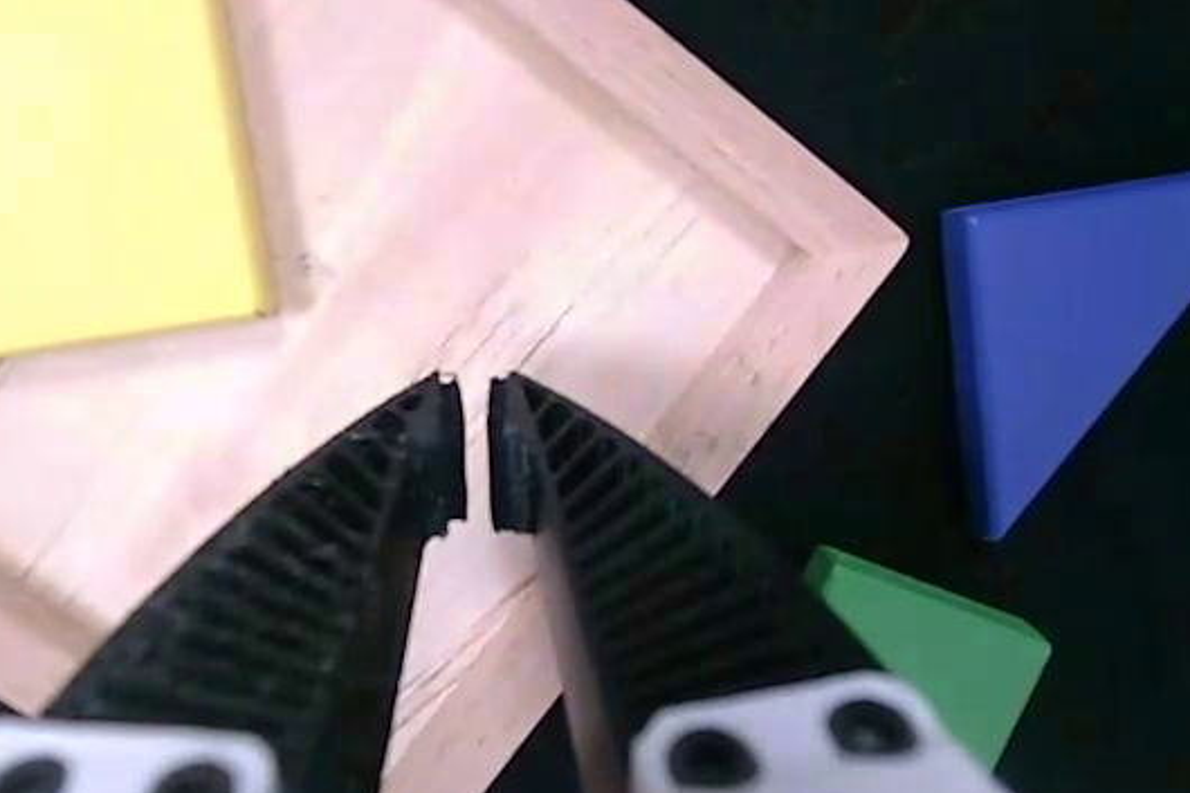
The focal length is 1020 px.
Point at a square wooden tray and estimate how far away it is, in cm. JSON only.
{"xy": [508, 183], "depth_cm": 13.8}
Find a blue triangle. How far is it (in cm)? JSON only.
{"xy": [1067, 284], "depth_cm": 14.0}
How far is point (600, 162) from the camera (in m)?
0.139
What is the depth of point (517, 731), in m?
0.143
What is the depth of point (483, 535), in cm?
14.4
